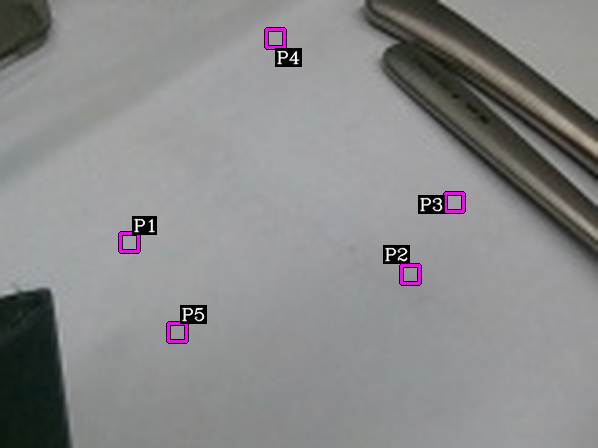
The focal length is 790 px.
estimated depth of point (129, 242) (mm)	163
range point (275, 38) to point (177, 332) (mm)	98
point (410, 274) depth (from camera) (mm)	159
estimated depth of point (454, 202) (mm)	174
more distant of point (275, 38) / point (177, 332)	point (275, 38)
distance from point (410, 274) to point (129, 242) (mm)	57
